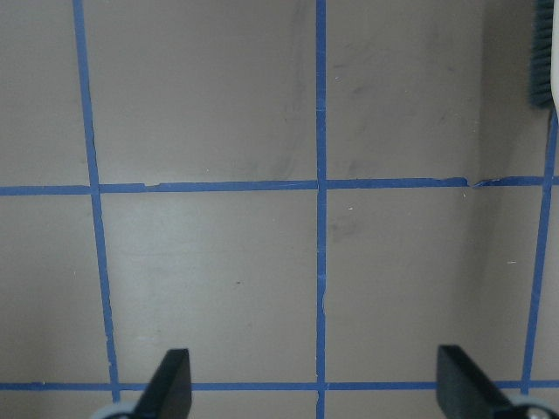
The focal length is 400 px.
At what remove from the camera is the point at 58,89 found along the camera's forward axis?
41.8 centimetres

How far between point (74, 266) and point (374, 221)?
0.34m

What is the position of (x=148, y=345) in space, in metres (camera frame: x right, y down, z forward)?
(-0.160, 0.162, 0.473)

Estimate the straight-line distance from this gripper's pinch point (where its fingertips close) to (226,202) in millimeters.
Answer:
295

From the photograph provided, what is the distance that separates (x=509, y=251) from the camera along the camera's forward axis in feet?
1.44

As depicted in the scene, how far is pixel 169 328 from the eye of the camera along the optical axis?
468 mm

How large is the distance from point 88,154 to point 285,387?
0.34m

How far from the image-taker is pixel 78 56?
411mm

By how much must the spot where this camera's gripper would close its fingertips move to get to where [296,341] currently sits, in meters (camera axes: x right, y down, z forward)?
(0.003, 0.096, 0.307)

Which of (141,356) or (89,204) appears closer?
(89,204)

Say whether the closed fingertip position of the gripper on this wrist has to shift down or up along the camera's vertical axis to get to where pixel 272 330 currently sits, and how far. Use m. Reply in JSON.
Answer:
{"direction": "down", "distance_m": 0.082}

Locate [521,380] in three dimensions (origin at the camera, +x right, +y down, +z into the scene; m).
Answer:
(0.276, 0.203, 0.469)

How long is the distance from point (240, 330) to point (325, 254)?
0.13 meters

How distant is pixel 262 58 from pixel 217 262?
0.22 m

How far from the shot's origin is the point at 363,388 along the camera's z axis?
0.48 m

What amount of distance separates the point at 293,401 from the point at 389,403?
113 mm

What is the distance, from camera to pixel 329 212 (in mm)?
437

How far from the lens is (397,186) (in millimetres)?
430

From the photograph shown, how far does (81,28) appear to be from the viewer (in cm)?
40.5

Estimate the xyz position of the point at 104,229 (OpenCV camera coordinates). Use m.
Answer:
(-0.199, 0.025, 0.446)

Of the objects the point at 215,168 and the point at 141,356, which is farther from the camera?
the point at 141,356

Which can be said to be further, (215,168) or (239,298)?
(239,298)

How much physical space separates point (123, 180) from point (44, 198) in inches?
3.63

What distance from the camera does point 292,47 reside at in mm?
405

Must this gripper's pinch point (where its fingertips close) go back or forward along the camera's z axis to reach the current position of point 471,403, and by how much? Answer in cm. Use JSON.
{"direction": "back", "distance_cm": 4.1}
